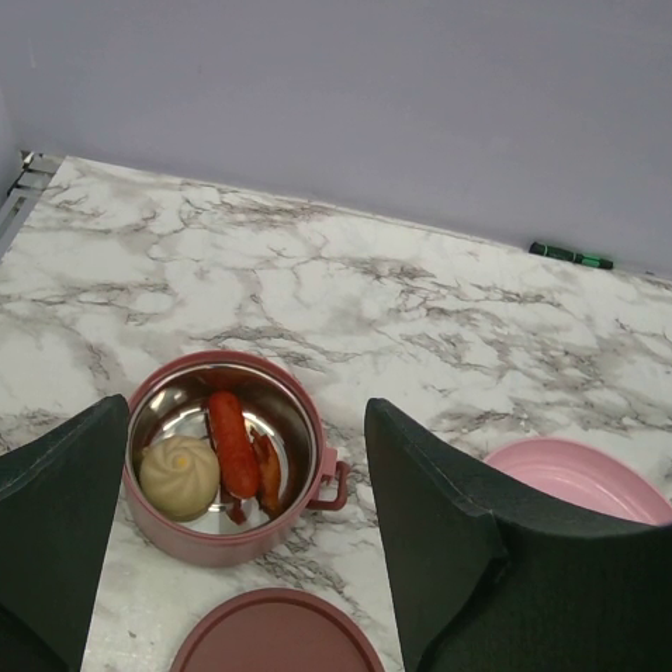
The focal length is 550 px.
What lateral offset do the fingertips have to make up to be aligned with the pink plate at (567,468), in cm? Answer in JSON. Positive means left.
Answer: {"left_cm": -26}
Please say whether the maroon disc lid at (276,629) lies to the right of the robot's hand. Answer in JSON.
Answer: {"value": true}
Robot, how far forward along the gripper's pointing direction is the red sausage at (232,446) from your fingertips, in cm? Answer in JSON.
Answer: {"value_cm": 12}
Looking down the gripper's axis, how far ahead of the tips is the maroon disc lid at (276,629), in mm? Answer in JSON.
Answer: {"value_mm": 8}
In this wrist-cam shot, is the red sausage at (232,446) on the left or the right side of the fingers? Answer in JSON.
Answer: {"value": "left"}
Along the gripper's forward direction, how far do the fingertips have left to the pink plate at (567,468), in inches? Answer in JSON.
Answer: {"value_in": 5}
